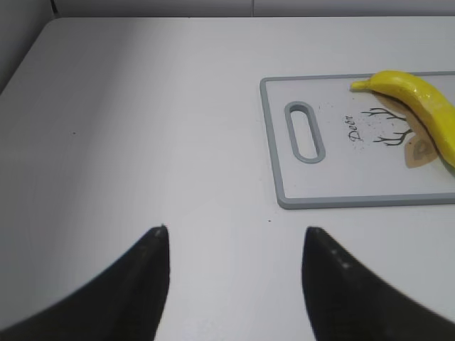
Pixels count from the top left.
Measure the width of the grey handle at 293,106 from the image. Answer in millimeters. 41 mm
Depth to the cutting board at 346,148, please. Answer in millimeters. 441 mm
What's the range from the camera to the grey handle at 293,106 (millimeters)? 493 mm
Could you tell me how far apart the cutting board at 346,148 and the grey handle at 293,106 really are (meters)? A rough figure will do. 0.10 m
